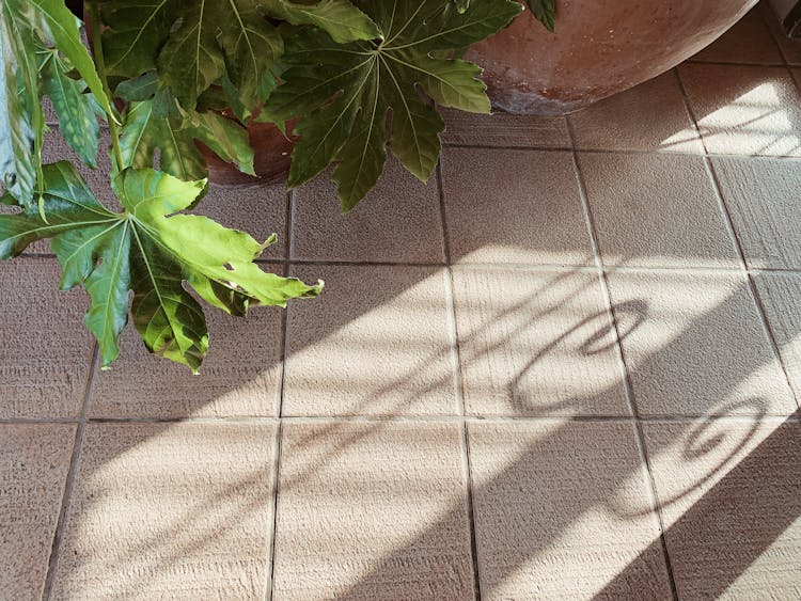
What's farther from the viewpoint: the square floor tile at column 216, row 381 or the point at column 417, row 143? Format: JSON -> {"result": "square floor tile at column 216, row 381"}
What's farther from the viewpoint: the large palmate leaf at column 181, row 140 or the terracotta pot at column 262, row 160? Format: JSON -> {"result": "terracotta pot"}
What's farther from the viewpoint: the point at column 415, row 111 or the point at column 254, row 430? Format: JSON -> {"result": "point at column 254, row 430"}
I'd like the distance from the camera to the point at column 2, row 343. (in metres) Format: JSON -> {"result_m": 1.64}
